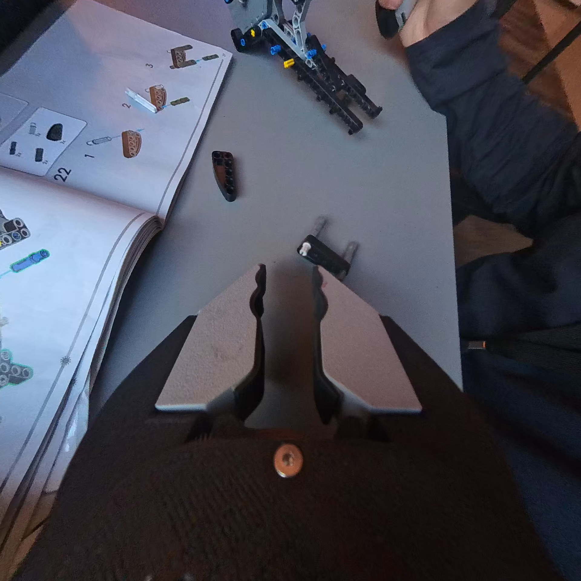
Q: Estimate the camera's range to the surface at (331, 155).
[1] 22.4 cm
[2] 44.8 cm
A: [1]
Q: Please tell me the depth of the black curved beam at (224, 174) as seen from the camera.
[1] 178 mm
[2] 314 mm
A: [1]
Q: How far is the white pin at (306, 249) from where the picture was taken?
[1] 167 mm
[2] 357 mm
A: [1]
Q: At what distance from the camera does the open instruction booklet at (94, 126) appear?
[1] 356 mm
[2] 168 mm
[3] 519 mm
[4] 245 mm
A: [2]
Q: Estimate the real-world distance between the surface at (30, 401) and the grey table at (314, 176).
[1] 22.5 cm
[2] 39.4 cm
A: [1]
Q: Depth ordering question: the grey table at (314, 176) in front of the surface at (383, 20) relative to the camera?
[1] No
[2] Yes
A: [2]
